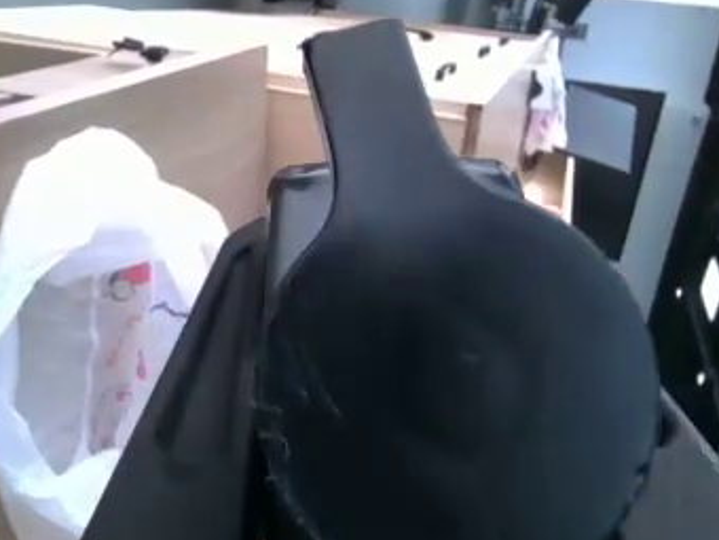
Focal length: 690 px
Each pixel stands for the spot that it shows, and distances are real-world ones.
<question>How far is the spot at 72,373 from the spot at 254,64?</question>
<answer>Around 0.418 metres</answer>
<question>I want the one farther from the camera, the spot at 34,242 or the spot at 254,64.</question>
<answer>The spot at 254,64</answer>
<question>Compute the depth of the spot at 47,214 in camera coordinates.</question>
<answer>Around 0.413 metres</answer>
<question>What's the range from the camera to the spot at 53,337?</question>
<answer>Around 0.531 metres</answer>
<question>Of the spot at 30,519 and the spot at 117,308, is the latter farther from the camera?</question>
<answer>Yes</answer>
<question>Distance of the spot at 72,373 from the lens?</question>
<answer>Around 0.568 metres</answer>
